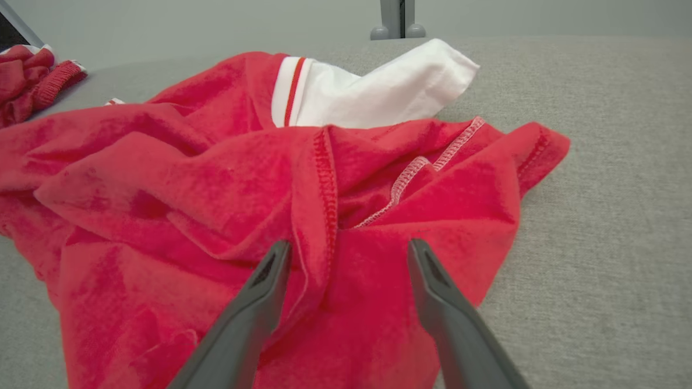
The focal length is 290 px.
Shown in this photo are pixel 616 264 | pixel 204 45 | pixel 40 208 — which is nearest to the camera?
pixel 616 264

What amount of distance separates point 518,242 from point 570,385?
0.203ft

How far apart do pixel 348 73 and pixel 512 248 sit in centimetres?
13.6

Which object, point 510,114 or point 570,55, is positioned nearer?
point 510,114

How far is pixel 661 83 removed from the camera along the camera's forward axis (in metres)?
0.20

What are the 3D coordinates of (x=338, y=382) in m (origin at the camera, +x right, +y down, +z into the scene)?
(-0.003, 0.074, 0.106)

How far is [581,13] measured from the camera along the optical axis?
0.50 m

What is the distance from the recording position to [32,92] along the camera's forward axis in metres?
0.34

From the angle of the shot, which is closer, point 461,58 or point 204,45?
point 461,58

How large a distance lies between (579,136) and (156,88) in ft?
1.26

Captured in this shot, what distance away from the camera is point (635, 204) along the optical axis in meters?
0.14

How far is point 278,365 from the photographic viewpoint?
11.2 cm

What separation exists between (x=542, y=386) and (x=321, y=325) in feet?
0.29

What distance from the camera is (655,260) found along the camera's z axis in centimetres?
12.3

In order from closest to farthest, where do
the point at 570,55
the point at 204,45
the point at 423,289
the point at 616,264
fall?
the point at 423,289 → the point at 616,264 → the point at 570,55 → the point at 204,45

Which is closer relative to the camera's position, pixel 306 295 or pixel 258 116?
pixel 306 295

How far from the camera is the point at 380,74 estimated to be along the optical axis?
168mm

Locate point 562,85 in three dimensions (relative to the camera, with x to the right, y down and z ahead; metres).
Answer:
(0.156, -0.079, 0.211)

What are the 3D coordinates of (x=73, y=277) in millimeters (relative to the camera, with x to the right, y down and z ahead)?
(-136, 41, 135)

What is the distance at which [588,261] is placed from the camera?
0.13 m

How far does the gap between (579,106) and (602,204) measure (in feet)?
0.27

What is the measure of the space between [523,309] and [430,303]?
0.229ft

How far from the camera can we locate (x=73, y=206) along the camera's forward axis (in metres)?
0.15
